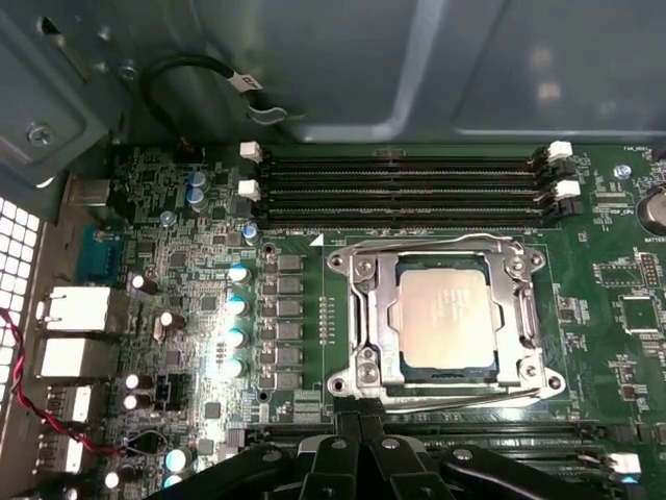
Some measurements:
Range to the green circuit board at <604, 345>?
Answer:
roughly 18 centimeters
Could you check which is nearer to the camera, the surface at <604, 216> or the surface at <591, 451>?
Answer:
the surface at <591, 451>
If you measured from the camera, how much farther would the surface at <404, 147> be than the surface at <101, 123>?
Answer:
roughly 6 centimeters
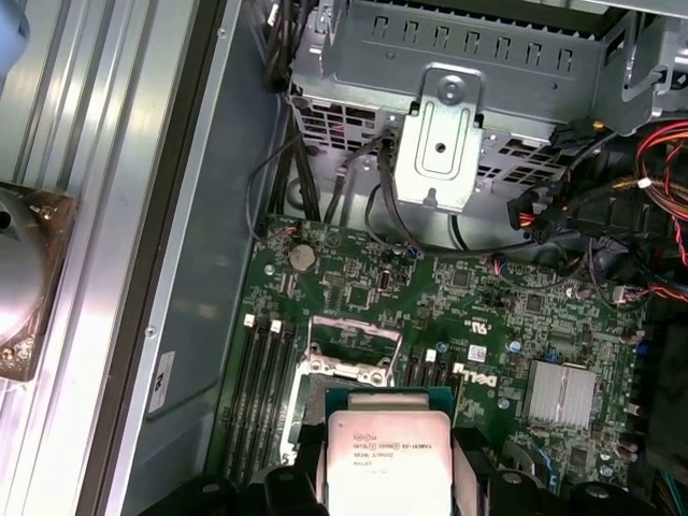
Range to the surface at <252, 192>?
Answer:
roughly 31 centimeters
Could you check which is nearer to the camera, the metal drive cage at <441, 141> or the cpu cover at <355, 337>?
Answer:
the metal drive cage
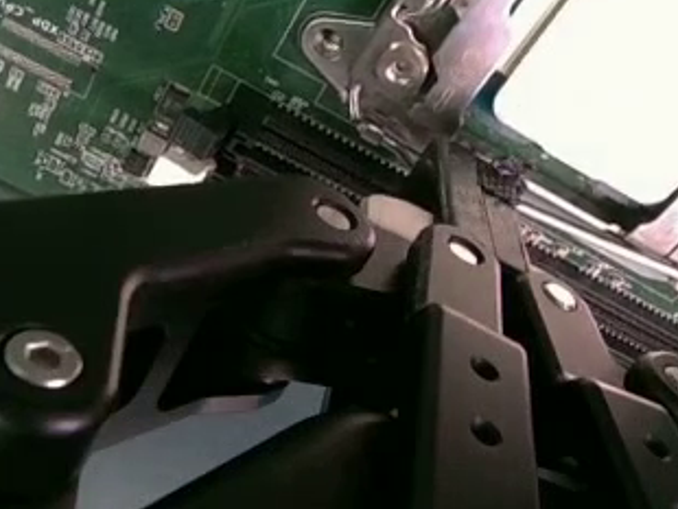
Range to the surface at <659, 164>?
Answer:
roughly 15 centimeters
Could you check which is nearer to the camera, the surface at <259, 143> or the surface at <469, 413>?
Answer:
the surface at <469, 413>
